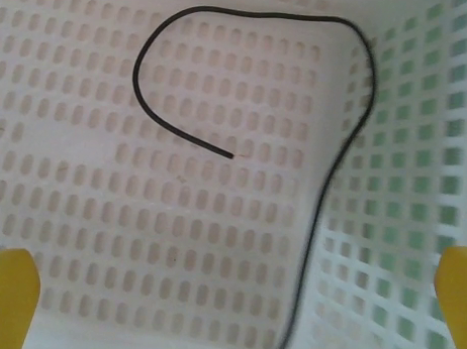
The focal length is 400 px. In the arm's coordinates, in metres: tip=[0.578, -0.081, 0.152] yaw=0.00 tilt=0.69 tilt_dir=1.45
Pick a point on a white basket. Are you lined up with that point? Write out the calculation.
White basket: at (164, 243)
Where the gripper would land if lowered vertically: (214, 241)
Offset right in the picture ~ -0.025 m
Offset up in the picture ~ -0.001 m
Picture right, in the arm's axes = (cos(yaw), sin(yaw)) = (cos(0.00), sin(0.00)) = (1.000, 0.000)
Picture up, in the arm's axes = (-sin(yaw), cos(yaw)) = (0.000, 1.000)
Move = offset right * picture right + offset up * picture up = -0.025 * (1.000, 0.000) + (-0.001) * (0.000, 1.000) = (-0.025, -0.001) m
Goal = tip + move = (0.578, -0.081) + (-0.025, -0.001) = (0.553, -0.082) m
Length of the move = sqrt((-0.025)**2 + (-0.001)**2) = 0.025 m
Lined up (within 0.02 m)? 0.025 >= 0.02, so no
